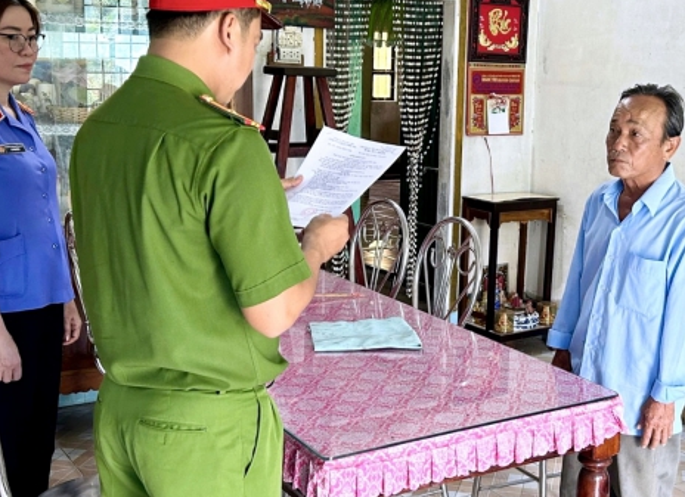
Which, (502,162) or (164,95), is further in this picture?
(502,162)

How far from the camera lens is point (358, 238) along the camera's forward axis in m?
3.57

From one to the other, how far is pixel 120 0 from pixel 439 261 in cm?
195

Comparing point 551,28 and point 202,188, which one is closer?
point 202,188

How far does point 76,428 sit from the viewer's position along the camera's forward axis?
372 centimetres

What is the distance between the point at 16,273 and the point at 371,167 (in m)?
0.94

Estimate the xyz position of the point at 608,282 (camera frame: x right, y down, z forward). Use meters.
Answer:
(0.66, 0.08, 2.08)

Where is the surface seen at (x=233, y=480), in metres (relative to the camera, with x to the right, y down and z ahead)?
(-0.16, 0.34, 1.24)

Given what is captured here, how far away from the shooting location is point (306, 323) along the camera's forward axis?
2394mm

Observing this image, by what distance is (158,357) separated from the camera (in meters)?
1.20

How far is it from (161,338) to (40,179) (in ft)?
3.74

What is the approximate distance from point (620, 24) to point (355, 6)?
1.53m

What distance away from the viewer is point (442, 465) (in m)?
1.58

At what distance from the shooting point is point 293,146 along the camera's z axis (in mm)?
4147

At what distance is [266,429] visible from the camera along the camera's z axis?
129 centimetres

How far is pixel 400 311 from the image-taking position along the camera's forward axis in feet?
8.26

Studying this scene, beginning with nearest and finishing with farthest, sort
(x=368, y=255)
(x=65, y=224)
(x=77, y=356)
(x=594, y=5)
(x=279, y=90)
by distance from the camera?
(x=65, y=224) → (x=77, y=356) → (x=279, y=90) → (x=594, y=5) → (x=368, y=255)

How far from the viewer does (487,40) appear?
201 inches

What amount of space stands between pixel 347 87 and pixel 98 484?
136 inches

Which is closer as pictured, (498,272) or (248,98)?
(248,98)

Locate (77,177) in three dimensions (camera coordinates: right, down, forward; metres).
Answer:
(-0.41, -0.11, 1.30)

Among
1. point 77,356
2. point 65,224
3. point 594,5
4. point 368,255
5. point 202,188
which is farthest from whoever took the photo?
point 368,255

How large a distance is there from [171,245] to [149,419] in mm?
274
